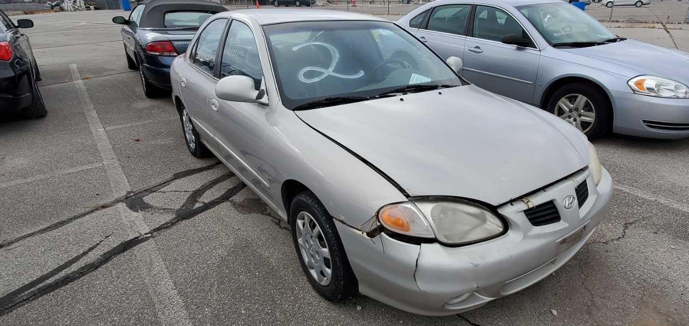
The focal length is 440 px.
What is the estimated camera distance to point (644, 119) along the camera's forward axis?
13.8 feet

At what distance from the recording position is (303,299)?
8.63 feet

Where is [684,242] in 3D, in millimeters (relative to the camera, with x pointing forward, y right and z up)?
(2854, 2391, -563)

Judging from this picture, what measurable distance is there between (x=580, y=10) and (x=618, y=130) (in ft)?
7.62

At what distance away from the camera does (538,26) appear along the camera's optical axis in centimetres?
514

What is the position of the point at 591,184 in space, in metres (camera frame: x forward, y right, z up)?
(2.35, 1.40, -0.12)

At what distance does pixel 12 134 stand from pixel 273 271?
490cm

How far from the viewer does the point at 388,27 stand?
3.71 m

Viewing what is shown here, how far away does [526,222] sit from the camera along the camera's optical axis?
6.56 feet

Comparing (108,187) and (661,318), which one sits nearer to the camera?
(661,318)

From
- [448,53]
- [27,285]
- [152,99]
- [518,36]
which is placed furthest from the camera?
[152,99]

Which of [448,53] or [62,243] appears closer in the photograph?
[62,243]

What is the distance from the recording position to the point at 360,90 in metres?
2.97

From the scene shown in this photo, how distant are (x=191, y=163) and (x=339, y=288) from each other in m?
2.98

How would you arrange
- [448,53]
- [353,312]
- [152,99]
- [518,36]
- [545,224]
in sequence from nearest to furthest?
[545,224], [353,312], [518,36], [448,53], [152,99]

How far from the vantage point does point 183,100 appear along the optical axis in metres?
4.61

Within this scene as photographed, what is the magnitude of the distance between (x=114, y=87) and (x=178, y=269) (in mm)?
6737

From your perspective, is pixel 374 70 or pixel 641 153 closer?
pixel 374 70

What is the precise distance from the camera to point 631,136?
15.2 feet

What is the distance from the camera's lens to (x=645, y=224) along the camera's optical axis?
3.10 metres

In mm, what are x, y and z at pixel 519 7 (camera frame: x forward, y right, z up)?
(5324, 2185, 1933)

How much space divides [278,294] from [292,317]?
0.24 meters

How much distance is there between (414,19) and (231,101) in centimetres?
442
